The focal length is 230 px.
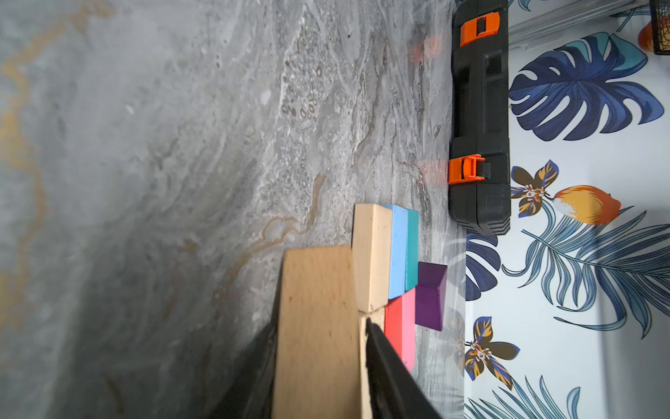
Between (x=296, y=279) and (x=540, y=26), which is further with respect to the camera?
(x=540, y=26)

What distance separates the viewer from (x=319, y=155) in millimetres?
118

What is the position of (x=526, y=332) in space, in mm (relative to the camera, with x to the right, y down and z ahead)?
(436, 258, 504)

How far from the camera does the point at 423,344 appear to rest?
0.273 metres

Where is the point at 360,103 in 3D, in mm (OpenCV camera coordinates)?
(23, -61, 151)

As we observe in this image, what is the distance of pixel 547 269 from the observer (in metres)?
0.503

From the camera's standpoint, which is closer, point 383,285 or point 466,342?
point 383,285

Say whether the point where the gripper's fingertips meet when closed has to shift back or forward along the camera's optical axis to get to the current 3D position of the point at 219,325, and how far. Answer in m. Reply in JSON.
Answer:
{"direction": "back", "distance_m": 0.018}

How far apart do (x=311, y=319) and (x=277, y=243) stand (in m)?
0.031

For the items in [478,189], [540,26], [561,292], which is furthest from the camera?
[540,26]

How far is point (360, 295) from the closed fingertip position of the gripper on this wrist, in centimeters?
4.5

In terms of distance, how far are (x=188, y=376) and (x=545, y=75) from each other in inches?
32.72

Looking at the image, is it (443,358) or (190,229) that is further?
(443,358)

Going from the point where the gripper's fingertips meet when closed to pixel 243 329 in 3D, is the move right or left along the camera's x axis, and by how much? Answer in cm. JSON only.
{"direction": "left", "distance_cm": 3.0}

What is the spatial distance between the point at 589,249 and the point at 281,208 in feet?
2.206

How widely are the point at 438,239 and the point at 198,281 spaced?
332mm

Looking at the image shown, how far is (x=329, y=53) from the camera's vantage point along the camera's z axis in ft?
0.409

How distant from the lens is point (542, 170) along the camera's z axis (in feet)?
1.760

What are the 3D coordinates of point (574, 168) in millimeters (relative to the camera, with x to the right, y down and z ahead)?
(543, -72, 507)

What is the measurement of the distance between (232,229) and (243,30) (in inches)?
2.61

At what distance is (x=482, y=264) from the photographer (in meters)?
0.571

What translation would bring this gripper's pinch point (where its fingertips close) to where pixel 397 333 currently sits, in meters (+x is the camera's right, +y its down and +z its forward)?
(0.052, 0.035, 0.072)

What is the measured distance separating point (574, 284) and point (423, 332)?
1.464 feet

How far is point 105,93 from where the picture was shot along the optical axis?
2.17 inches

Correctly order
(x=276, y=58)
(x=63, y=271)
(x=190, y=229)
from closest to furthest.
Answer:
(x=63, y=271) < (x=190, y=229) < (x=276, y=58)

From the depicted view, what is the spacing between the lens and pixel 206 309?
2.90 inches

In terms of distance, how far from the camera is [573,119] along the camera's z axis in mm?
522
